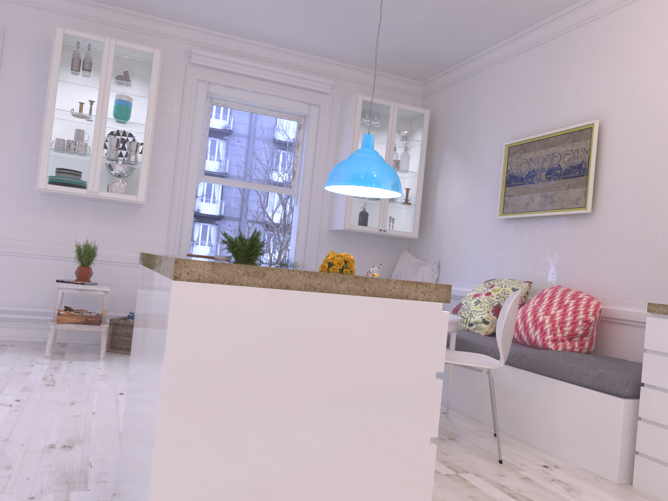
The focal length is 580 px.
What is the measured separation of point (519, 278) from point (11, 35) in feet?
15.1

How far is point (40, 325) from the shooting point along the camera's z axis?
16.0 feet

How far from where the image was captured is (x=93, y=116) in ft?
15.3

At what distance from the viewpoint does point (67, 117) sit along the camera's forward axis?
15.1ft

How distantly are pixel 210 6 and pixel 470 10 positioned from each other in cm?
212

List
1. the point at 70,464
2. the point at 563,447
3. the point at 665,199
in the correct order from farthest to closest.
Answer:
1. the point at 665,199
2. the point at 563,447
3. the point at 70,464

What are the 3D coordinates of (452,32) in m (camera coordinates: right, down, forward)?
(1.00, -1.84, 4.87)

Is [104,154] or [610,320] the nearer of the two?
[610,320]

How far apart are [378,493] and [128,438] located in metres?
0.87

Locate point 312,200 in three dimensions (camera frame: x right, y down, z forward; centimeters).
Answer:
(-21, -50, 579)

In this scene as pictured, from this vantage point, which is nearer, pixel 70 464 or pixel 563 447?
pixel 70 464

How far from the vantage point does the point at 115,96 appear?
15.5 feet

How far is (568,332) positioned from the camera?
3525 mm

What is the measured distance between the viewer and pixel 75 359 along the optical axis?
4265 mm

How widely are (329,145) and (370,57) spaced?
3.06 ft

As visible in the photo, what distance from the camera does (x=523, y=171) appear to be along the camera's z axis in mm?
4517

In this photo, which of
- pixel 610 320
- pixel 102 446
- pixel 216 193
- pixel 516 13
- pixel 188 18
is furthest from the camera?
pixel 216 193

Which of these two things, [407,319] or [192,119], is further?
[192,119]

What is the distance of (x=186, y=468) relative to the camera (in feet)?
3.83

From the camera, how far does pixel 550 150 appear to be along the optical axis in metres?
4.26

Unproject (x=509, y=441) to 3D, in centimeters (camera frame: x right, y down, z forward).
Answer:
(97, 106, 320)

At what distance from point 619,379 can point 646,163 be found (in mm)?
1539

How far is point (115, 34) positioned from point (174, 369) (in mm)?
4757
